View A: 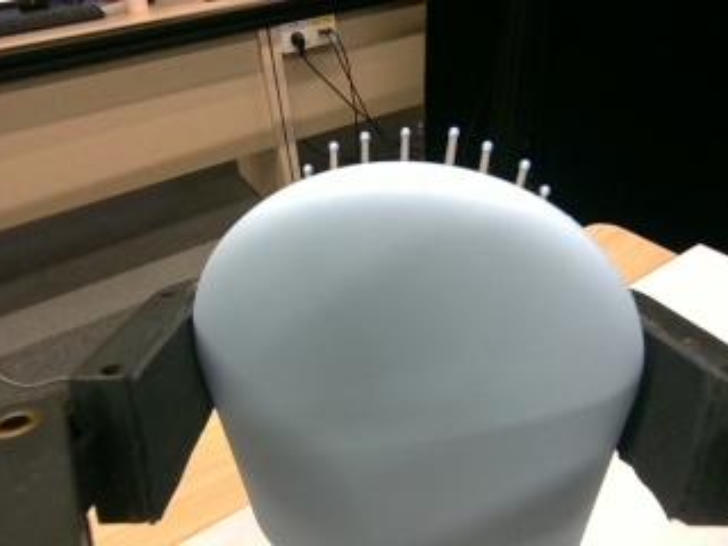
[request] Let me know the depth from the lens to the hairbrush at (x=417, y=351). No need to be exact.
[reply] ~74 millimetres
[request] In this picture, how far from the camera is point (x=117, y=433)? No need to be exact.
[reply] ~67 millimetres
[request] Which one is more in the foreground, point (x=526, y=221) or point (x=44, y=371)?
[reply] point (x=526, y=221)
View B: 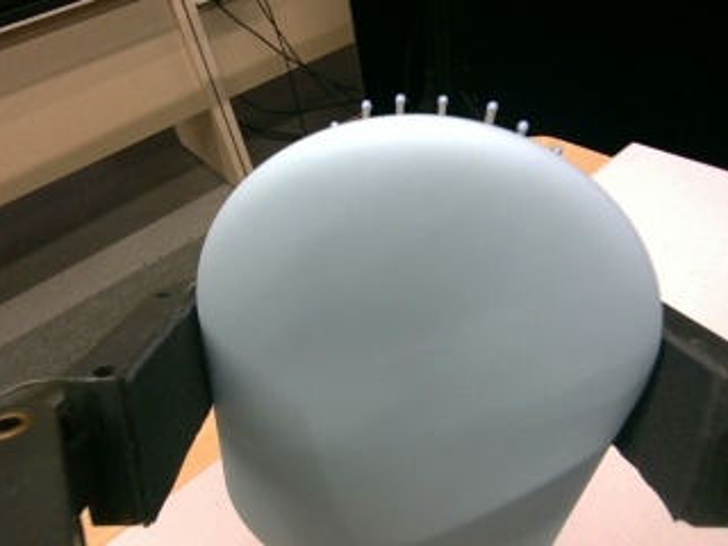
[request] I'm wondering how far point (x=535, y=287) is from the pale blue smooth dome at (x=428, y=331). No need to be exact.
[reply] ~17 millimetres
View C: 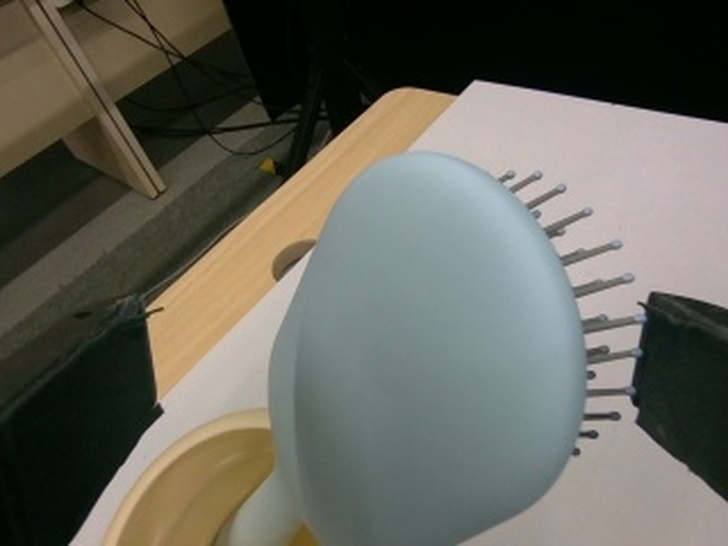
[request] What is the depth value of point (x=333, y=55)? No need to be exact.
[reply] ~1303 millimetres
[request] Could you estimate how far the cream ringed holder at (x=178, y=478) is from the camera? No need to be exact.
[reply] ~181 millimetres
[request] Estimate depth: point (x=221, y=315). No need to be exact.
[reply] ~378 millimetres
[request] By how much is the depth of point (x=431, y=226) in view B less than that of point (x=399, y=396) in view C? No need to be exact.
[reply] 22 millimetres
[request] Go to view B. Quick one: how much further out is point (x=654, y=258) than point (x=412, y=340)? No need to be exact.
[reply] ~260 millimetres
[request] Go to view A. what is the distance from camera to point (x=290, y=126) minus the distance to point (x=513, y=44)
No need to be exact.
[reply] ~425 millimetres
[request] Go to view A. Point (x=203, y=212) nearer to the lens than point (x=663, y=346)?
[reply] no
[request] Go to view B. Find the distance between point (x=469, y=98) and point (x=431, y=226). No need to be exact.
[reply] ~1352 millimetres
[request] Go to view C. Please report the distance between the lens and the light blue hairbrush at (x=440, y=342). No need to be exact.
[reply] ~86 millimetres
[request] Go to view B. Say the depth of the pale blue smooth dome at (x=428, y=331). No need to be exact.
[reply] ~74 millimetres
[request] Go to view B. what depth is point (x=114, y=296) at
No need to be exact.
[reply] ~1446 millimetres
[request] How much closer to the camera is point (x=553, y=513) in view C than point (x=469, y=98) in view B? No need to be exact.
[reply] 1084 millimetres
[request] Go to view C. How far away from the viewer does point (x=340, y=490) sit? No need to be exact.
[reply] ~110 millimetres
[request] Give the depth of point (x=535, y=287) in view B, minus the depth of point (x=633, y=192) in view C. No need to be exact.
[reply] -274 millimetres
